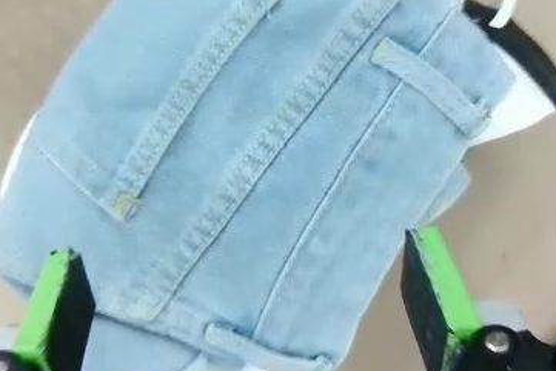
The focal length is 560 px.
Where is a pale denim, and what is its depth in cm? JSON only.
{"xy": [271, 128], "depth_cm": 24.3}
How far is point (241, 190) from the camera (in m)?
0.242
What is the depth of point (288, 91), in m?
0.241
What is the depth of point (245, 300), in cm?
23.9
